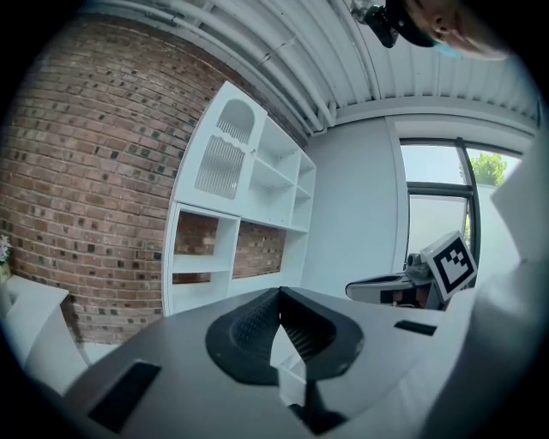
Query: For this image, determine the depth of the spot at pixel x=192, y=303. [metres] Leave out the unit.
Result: 0.536
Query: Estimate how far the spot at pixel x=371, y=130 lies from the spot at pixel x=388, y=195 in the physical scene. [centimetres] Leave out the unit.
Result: 81.4
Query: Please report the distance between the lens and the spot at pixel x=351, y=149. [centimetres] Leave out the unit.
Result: 123.8
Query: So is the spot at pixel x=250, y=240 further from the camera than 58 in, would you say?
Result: Nope.
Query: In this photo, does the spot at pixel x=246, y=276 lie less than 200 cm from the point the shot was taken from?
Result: Yep.
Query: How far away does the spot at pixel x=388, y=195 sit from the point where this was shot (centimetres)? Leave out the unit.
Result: 95.7
